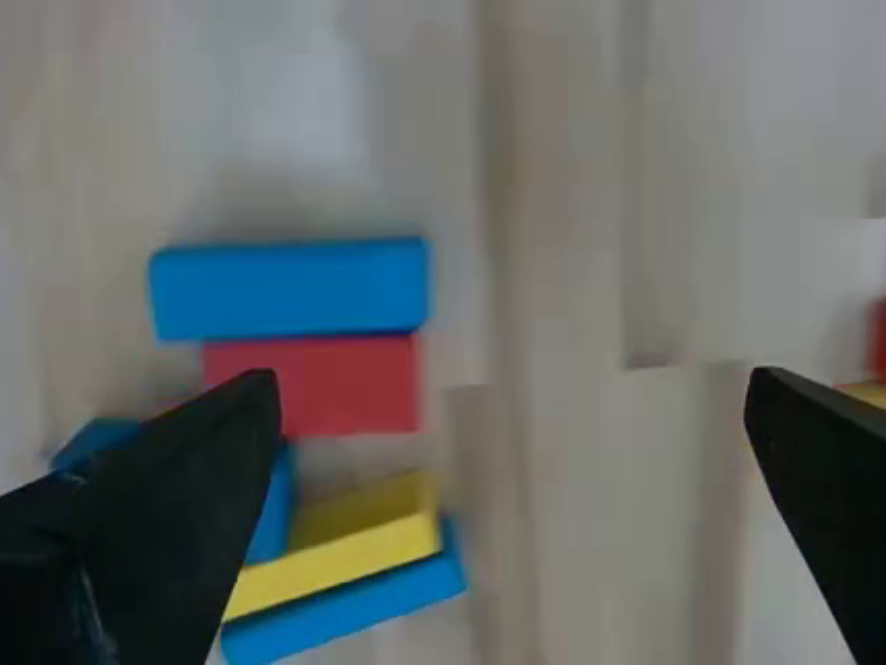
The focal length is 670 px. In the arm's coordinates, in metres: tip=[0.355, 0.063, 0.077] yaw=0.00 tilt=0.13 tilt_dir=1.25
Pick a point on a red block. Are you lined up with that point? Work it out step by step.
Red block: pixel (347, 376)
Where the gripper would land: (491, 277)
Error right in the image ≈ -0.041 m
Error up in the image ≈ -0.024 m
Image right, in the arm's axes = (cos(yaw), sin(yaw)) = (cos(0.00), sin(0.00)) = (1.000, 0.000)
Image up, in the arm's axes = (-sin(yaw), cos(yaw)) = (0.000, 1.000)
Move = error right × image right + error up × image up = -0.041 × (1.000, 0.000) + (-0.024) × (0.000, 1.000) = (-0.041, -0.024) m
New position = tip + move = (0.355, 0.063) + (-0.041, -0.024) = (0.314, 0.039) m
Length of the move = √((-0.041)² + (-0.024)²) = 0.048 m
Lined up (within 0.02 m)? 0.048 ≥ 0.02, so no
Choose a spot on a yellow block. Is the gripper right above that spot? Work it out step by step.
Yellow block: pixel (366, 531)
Where the gripper would land: (491, 277)
Error right in the image ≈ -0.037 m
Error up in the image ≈ -0.068 m
Image right, in the arm's axes = (cos(yaw), sin(yaw)) = (cos(0.00), sin(0.00)) = (1.000, 0.000)
Image up, in the arm's axes = (-sin(yaw), cos(yaw)) = (0.000, 1.000)
Move = error right × image right + error up × image up = -0.037 × (1.000, 0.000) + (-0.068) × (0.000, 1.000) = (-0.037, -0.068) m
New position = tip + move = (0.355, 0.063) + (-0.037, -0.068) = (0.318, -0.005) m
Length of the move = √((-0.037)² + (-0.068)²) = 0.077 m
Lined up (within 0.02 m)? 0.077 ≥ 0.02, so no
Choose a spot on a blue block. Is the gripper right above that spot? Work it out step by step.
Blue block: pixel (265, 292)
Where the gripper would land: (491, 277)
Error right in the image ≈ -0.061 m
Error up in the image ≈ 0.001 m
Image right, in the arm's axes = (cos(yaw), sin(yaw)) = (cos(0.00), sin(0.00)) = (1.000, 0.000)
Image up, in the arm's axes = (-sin(yaw), cos(yaw)) = (0.000, 1.000)
Move = error right × image right + error up × image up = -0.061 × (1.000, 0.000) + 0.001 × (0.000, 1.000) = (-0.061, 0.001) m
New position = tip + move = (0.355, 0.063) + (-0.061, 0.001) = (0.294, 0.064) m
Length of the move = √((-0.061)² + 0.001²) = 0.061 m
Lined up (within 0.02 m)? 0.061 ≥ 0.02, so no
